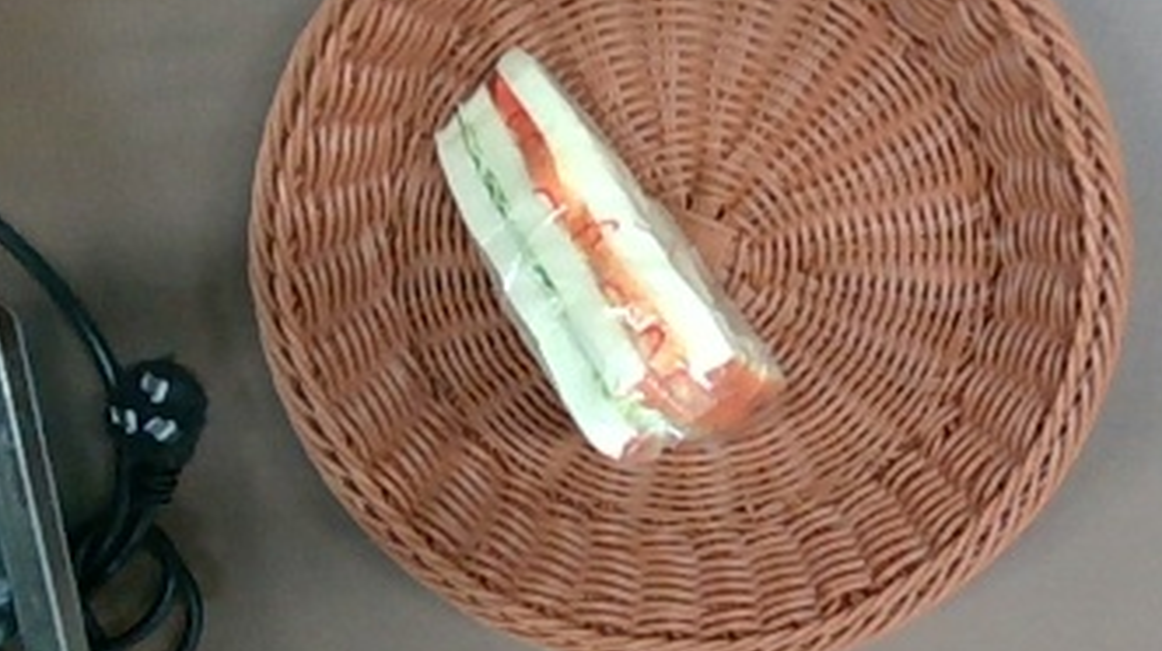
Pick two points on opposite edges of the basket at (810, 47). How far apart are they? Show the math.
True span ~ 28.9 cm
Edge pixels: (253, 241), (1128, 241)
Span in pixels = 1128 - 253 = 875 px
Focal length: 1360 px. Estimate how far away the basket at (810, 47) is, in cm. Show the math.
Distance = focal length * true span / span in pixels = 1360 * 28.9 / 875 = 44.9 cm
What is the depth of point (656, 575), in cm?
48.4
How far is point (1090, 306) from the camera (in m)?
0.45
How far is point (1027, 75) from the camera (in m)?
0.44
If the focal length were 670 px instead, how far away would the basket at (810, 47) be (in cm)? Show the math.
Distance = focal length * true span / span in pixels = 670 * 28.9 / 875 = 22.1 cm
